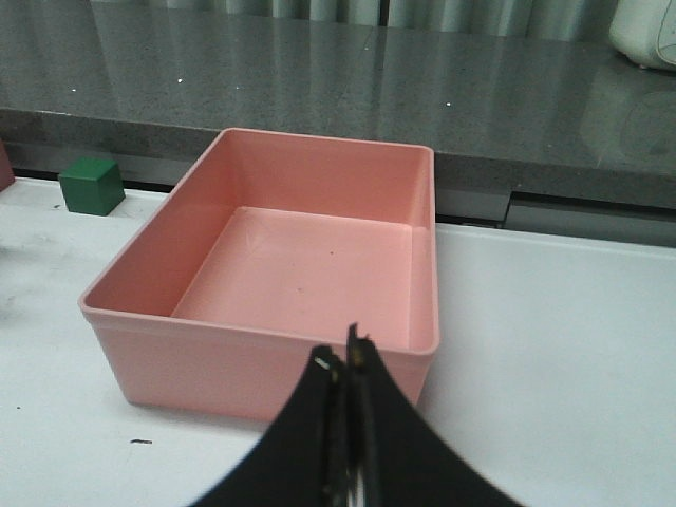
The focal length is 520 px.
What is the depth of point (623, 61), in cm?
95.2
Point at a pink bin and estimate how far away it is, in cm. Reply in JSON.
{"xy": [289, 238], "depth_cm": 59.1}
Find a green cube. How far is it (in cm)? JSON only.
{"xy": [92, 189], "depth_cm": 60.1}
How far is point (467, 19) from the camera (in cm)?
111.3
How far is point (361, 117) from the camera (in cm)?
67.4
